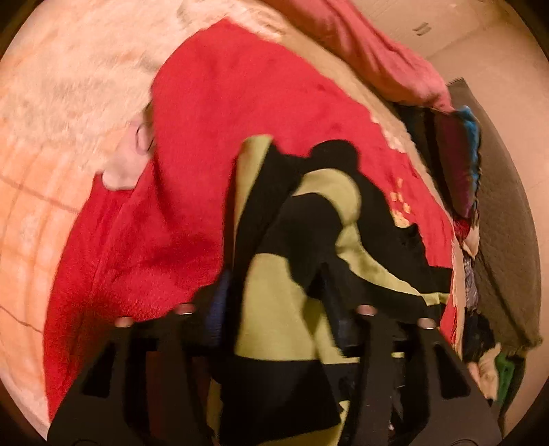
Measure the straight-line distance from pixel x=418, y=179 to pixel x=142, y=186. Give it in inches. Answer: The distance is about 20.1 inches.
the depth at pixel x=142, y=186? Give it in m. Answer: That's 0.097 meters.
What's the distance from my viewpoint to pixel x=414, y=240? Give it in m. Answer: Roughly 0.267 meters.
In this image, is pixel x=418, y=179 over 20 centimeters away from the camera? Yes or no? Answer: Yes
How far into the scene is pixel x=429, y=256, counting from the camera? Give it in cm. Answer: It's about 33.6 centimeters away.
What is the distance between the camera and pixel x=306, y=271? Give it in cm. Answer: It's about 9.4 centimeters away.
